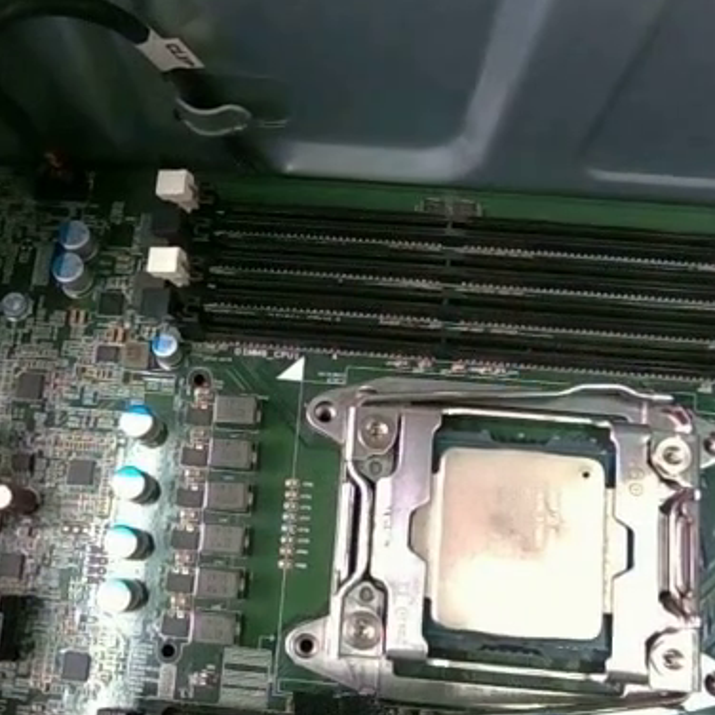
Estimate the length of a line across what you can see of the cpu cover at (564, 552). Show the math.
Physical span ≈ 8.3 cm
Endpoints: (335, 547), (700, 555)
Span in pixels = √((700 − 335)² + (555 − 547)²) = 365 px
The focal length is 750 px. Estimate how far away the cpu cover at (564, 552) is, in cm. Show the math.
Distance from the camera = focal length × physical span / span in pixels = 750 × 8.3 / 365 = 17.1 cm
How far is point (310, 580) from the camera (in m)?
0.179
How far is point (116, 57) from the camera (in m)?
0.161
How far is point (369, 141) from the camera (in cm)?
19.0
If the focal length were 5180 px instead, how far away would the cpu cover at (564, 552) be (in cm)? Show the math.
Distance from the camera = focal length × physical span / span in pixels = 5180 × 8.3 / 365 = 117.8 cm
